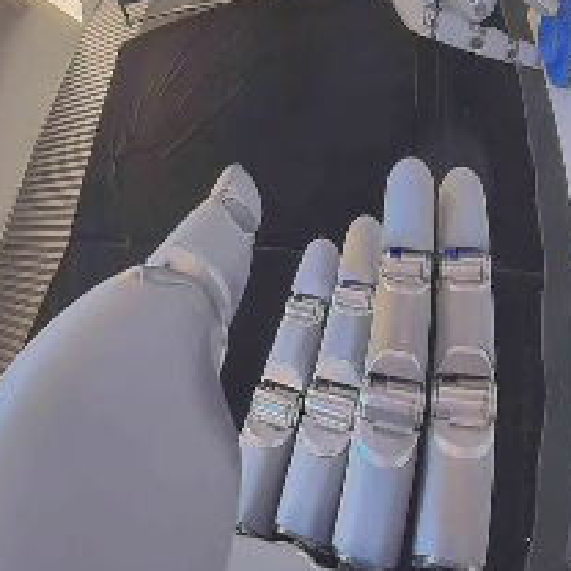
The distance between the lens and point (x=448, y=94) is 808 mm.
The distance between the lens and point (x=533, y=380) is 596 mm.
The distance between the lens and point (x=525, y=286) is 646 mm.
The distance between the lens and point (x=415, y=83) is 847 mm.
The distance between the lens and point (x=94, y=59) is 1368 mm.
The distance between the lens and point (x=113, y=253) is 995 mm.
